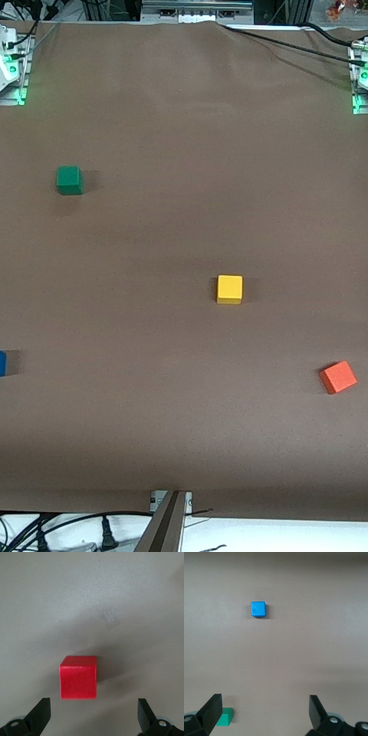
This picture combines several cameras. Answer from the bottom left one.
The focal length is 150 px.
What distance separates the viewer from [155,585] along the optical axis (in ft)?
0.737

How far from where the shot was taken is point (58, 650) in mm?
246

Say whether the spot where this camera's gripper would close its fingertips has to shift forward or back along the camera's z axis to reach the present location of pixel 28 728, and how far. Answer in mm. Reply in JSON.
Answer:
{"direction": "back", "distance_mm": 49}

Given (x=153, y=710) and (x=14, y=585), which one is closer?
(x=14, y=585)

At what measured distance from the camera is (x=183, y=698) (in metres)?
0.260

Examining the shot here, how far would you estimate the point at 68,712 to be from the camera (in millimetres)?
267

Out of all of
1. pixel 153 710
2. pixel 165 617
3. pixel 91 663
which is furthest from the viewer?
pixel 153 710

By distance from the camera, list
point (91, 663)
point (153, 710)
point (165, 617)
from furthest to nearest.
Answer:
1. point (153, 710)
2. point (165, 617)
3. point (91, 663)

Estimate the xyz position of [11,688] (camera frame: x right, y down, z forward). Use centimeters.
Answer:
(-13.5, 7.5, 25.9)

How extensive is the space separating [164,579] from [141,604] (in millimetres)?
52

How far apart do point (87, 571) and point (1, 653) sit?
0.186 metres

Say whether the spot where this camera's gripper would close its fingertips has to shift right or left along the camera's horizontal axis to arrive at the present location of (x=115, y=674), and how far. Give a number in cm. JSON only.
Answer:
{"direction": "right", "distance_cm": 3.8}

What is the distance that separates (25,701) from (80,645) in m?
0.138

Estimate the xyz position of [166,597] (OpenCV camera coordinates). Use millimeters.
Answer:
(119, -74, 228)

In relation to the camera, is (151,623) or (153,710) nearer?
(151,623)

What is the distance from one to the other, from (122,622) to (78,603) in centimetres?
7.5

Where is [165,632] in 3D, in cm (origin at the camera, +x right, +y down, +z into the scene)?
(12.3, -1.9, 23.8)

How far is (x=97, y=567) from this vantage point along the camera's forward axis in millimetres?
221

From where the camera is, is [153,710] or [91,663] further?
[153,710]

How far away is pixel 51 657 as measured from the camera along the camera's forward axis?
0.248 metres

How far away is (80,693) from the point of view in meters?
0.206

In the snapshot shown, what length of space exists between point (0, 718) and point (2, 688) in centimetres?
5.8

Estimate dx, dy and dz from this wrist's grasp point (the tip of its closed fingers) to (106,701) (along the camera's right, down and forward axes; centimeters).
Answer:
(2.3, 4.0, 9.9)

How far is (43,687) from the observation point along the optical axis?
0.258m

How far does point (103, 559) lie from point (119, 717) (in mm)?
268

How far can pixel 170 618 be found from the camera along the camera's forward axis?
0.234 m

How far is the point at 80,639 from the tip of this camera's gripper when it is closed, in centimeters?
10.8
